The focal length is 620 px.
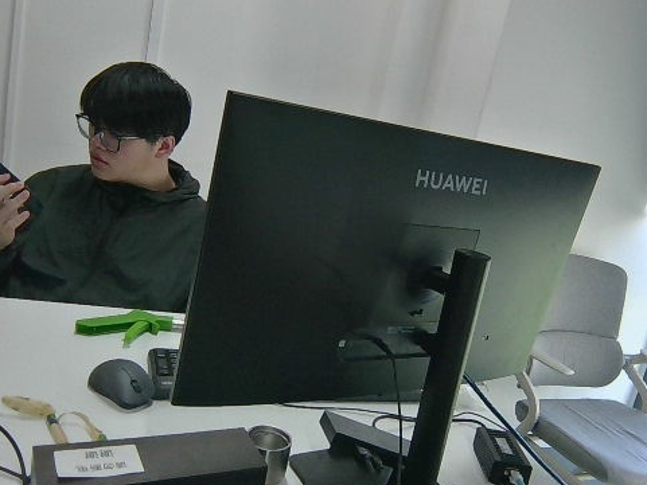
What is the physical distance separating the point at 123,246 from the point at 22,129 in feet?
3.677

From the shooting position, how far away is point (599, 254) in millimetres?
2080

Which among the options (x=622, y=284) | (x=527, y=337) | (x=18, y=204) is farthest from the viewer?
(x=622, y=284)

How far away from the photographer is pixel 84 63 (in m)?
2.174

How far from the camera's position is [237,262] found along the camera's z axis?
0.594 meters

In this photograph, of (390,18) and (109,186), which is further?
(390,18)

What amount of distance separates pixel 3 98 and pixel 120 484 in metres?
1.915

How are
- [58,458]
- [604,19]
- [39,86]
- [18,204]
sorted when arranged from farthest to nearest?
[39,86]
[604,19]
[18,204]
[58,458]

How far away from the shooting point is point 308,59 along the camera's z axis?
7.711 ft

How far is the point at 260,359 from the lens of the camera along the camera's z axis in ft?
2.111

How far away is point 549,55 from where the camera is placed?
183.7 centimetres

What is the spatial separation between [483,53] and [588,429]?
1140 millimetres

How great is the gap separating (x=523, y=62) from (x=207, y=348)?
5.024 feet

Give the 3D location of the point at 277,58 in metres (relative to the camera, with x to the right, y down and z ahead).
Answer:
(-0.167, -0.678, 2.322)

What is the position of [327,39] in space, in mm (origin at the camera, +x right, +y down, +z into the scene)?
(16, -757, 2348)

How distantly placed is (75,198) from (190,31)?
108.5 cm

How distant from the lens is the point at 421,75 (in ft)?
6.961

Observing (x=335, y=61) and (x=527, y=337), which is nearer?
(x=527, y=337)

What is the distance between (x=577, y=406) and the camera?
1.884m

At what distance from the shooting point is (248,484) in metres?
0.658

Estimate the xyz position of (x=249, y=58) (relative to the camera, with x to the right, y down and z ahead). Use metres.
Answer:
(-0.268, -0.669, 2.298)

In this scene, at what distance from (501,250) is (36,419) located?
2.006ft

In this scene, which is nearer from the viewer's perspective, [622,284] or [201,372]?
[201,372]
